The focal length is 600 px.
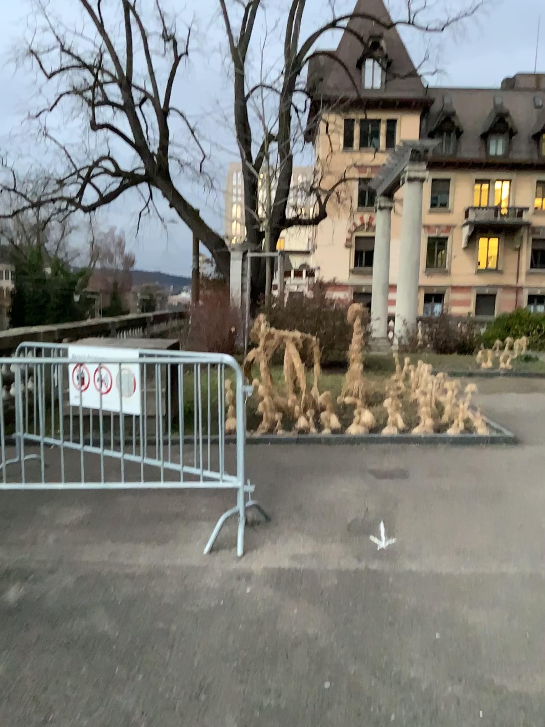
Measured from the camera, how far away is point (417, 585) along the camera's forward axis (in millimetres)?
3057

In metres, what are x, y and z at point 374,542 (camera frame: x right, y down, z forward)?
(0.62, 1.11, 3.59)

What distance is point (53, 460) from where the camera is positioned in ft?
14.4

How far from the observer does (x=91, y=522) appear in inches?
156

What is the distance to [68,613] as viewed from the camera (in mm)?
2861

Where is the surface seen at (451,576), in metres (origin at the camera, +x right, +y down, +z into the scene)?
(0.94, 1.15, 3.15)

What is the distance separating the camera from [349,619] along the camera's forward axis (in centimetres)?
274

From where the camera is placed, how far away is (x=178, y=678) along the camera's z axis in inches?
92.2

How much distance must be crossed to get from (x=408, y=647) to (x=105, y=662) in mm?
1257

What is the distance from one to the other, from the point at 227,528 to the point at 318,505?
788 millimetres

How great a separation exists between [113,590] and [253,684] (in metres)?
1.07

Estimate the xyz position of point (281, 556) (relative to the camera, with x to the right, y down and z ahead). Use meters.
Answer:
(0.05, 1.15, 3.44)

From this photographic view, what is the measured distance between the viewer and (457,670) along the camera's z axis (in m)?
2.37

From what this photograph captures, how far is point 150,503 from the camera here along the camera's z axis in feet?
14.2

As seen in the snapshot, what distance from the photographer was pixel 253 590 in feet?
9.96
